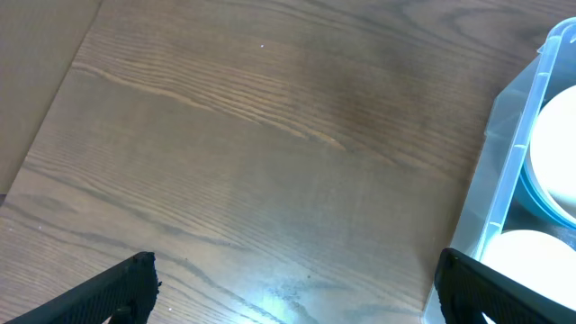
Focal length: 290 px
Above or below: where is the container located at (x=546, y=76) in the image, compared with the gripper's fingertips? Above
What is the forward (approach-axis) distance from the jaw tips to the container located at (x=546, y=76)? 213 millimeters
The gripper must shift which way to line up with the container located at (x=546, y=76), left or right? Right
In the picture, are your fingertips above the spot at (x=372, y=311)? Yes
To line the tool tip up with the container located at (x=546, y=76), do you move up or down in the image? Up
